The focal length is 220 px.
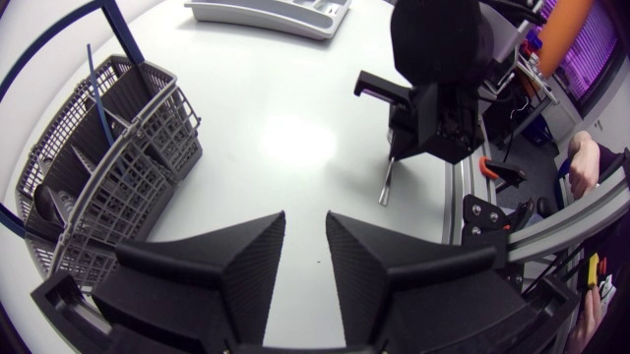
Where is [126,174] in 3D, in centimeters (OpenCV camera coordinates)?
(-14.5, 1.1, 13.8)

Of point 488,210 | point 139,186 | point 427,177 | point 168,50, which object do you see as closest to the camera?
point 139,186

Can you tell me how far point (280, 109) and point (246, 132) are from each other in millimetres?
58

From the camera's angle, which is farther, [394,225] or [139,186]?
[394,225]

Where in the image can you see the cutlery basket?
(108, 168)

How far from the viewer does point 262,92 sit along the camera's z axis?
31.5 centimetres

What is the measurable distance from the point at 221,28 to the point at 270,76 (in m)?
0.213

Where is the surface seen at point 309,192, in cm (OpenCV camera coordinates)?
(0.4, 3.6, 25.0)

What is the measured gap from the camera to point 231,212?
0.744 feet

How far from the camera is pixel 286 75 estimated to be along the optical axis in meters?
0.341

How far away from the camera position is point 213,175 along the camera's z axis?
0.803 ft

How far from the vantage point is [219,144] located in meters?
0.265

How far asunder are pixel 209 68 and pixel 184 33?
175 mm

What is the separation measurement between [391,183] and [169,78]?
0.893 ft

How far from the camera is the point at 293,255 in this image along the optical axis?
214mm

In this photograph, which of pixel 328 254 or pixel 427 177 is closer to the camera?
pixel 328 254

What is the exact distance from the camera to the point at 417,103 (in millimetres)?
182

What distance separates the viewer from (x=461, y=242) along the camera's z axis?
19.8 cm
